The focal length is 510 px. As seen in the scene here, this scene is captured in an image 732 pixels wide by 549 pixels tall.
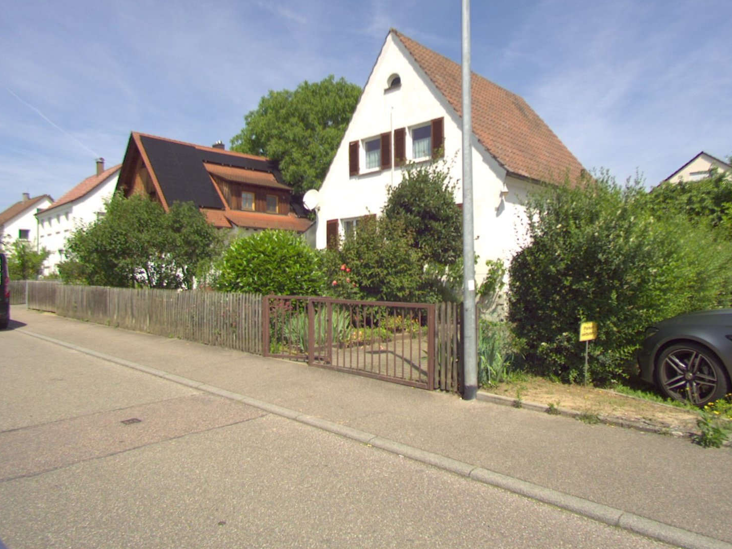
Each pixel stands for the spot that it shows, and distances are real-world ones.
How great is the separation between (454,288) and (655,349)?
30.6 feet

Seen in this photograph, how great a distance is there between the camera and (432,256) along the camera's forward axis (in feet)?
39.9

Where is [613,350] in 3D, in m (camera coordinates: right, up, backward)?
(2.87, -0.85, -5.91)

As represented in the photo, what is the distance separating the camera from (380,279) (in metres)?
10.8

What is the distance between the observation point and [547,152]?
19017 millimetres

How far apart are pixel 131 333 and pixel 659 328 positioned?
427 inches

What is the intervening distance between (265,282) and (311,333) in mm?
1410

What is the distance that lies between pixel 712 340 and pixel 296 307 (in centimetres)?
679

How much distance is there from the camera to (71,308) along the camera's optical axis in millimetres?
15433

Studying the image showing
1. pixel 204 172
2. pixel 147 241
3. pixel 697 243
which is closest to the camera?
pixel 697 243

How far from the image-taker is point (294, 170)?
3302 centimetres

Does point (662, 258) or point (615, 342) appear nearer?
point (662, 258)

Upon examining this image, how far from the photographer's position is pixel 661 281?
227 inches

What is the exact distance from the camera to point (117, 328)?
12766 mm

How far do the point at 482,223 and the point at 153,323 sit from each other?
356 inches

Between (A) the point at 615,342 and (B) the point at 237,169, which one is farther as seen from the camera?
(B) the point at 237,169

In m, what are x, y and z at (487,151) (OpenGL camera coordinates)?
(3.45, 3.39, -14.33)

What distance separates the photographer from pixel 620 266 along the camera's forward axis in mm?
5486

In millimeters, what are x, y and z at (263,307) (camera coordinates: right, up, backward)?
(-1708, -526, -8428)

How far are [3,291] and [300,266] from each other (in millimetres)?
8188

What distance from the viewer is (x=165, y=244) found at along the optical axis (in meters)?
17.3

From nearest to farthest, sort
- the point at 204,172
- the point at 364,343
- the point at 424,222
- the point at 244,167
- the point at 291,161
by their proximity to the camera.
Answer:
1. the point at 364,343
2. the point at 424,222
3. the point at 204,172
4. the point at 244,167
5. the point at 291,161

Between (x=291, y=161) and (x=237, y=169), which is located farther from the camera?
(x=291, y=161)
